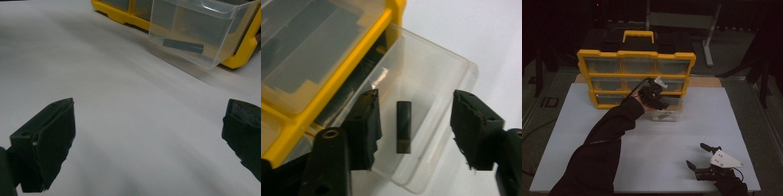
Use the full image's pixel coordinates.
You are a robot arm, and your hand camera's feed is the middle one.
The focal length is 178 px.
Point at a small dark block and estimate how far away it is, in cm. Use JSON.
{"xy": [403, 126], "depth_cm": 19.9}
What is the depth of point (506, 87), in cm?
25.9
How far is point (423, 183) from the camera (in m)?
0.116
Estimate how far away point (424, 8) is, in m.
0.323
